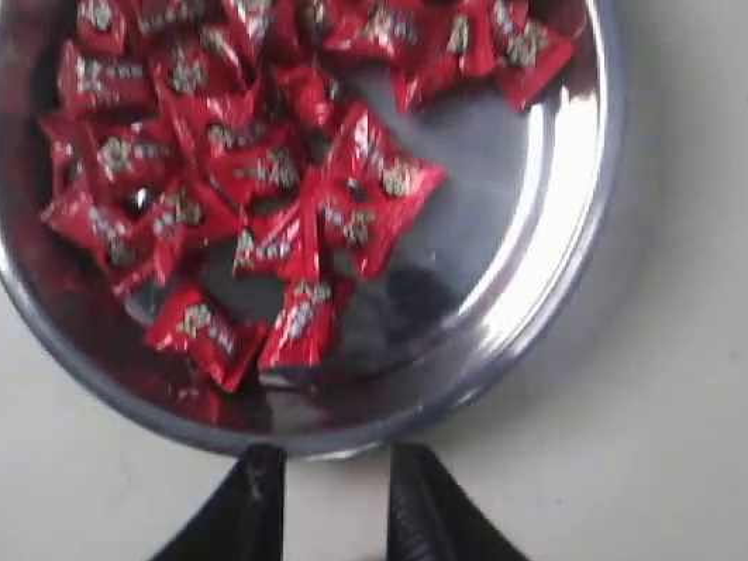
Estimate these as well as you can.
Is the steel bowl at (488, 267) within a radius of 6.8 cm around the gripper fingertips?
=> no
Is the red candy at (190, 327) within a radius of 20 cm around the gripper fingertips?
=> yes
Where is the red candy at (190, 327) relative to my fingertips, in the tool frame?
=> 5.6 cm left, 2.7 cm down and 14.6 cm forward
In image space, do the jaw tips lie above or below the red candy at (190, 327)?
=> below
